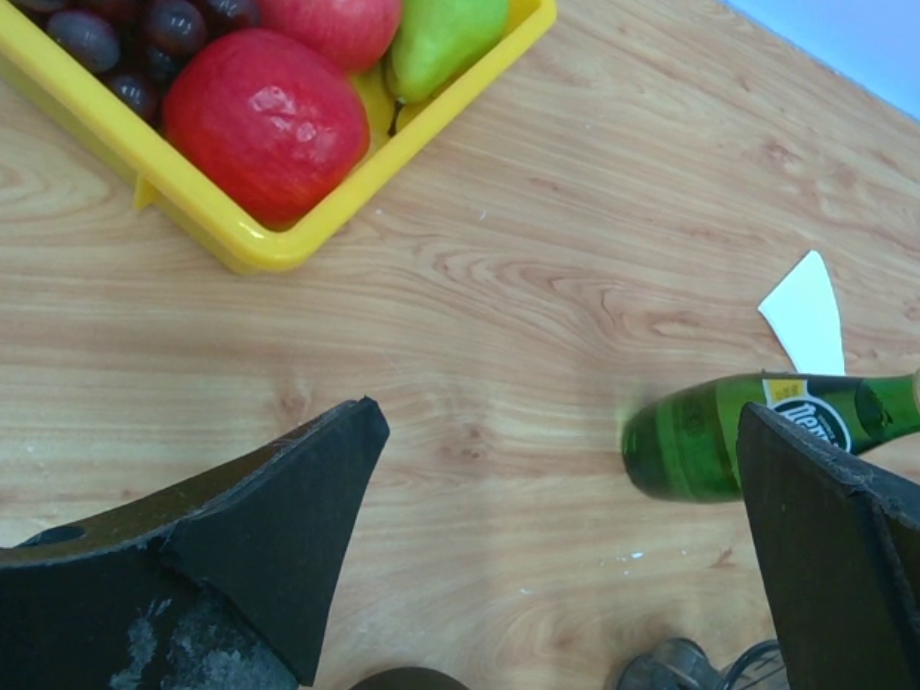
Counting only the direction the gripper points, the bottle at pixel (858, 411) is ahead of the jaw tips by 7.6 cm.
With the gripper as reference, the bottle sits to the right.
